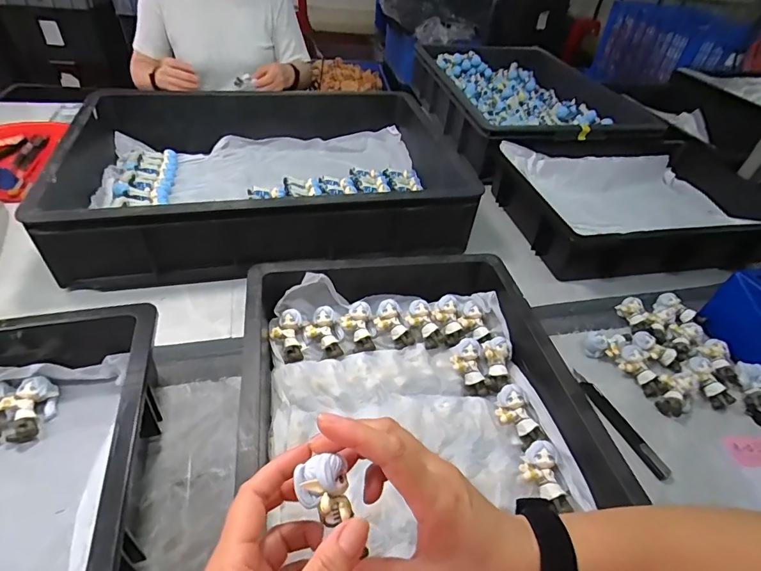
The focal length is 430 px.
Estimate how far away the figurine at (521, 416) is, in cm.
44.9
